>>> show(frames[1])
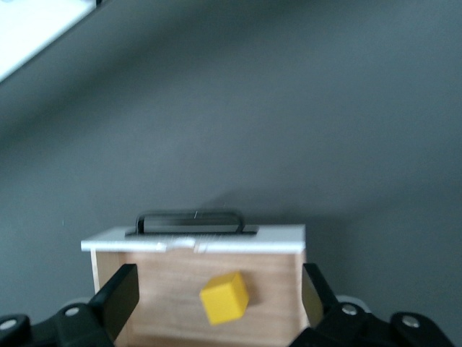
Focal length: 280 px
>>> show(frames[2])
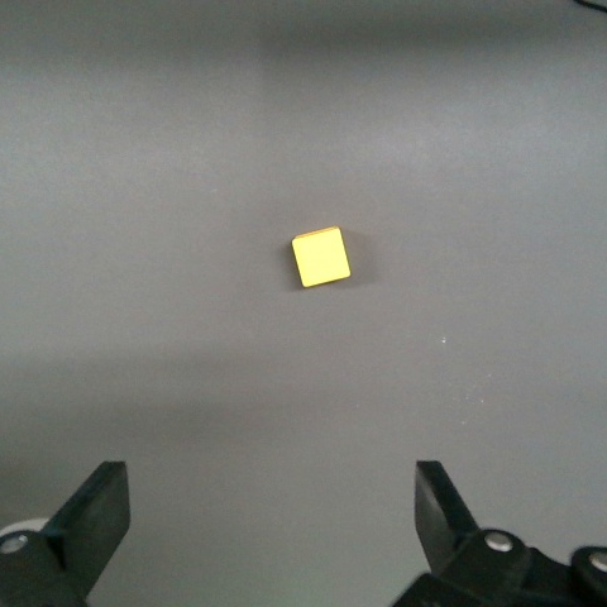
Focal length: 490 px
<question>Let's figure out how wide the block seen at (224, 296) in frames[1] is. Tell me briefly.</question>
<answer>The block seen at (224, 296) in frames[1] has a width of 6.8 cm.</answer>
